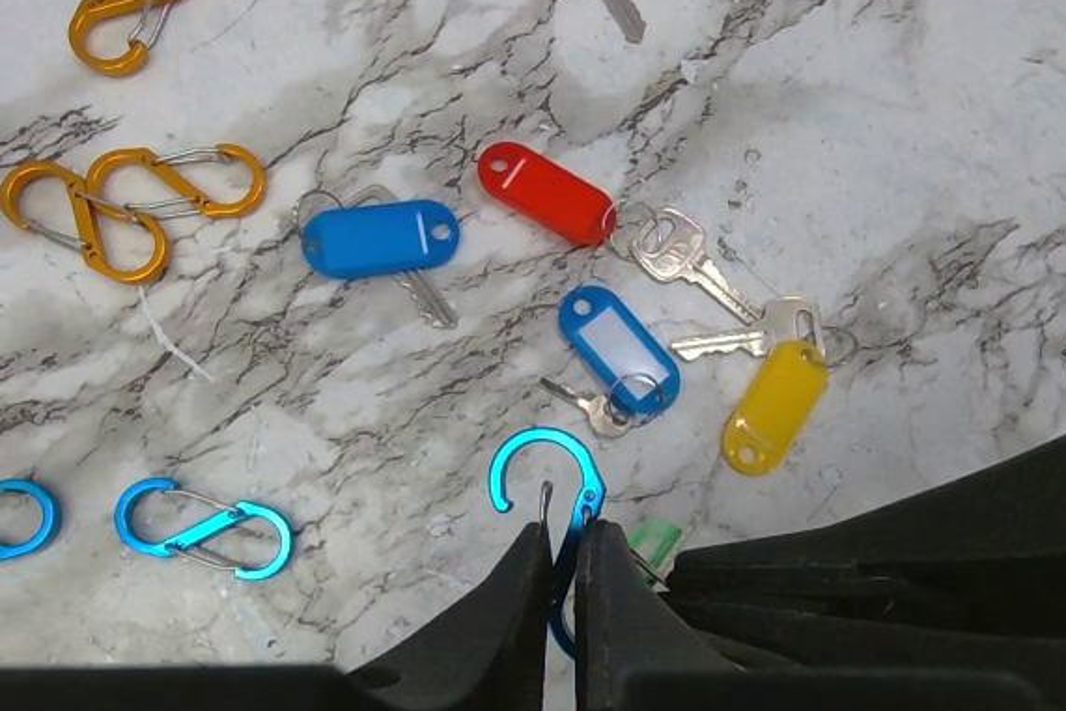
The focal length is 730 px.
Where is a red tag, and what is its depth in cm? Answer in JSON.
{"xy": [533, 185], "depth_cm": 23.7}
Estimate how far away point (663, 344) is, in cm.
24.4
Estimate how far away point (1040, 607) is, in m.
0.078
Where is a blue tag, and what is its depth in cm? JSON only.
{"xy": [396, 237], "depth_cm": 23.0}
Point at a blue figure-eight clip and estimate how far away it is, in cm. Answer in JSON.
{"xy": [234, 514], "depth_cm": 21.5}
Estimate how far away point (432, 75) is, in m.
0.242
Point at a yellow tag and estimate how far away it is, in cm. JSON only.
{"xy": [760, 430], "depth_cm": 24.2}
